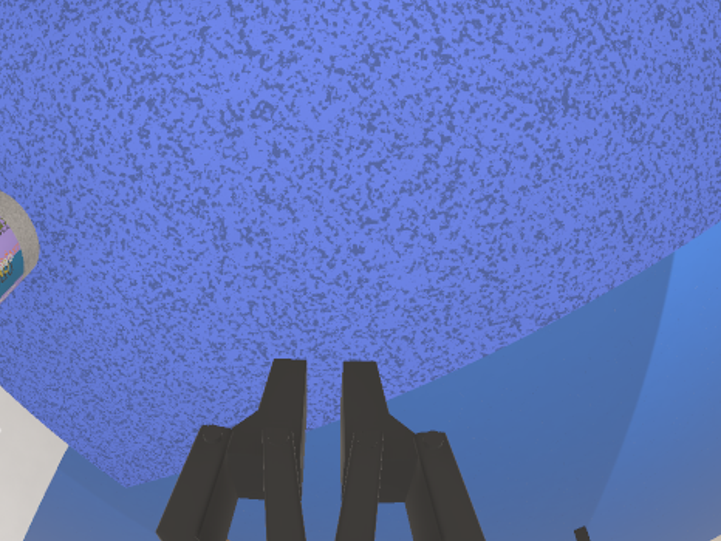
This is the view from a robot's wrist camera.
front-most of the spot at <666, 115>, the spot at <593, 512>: the spot at <666, 115>
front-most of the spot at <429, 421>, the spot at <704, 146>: the spot at <704, 146>
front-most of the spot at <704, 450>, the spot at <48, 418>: the spot at <48, 418>
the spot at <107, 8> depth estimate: 13.7 cm
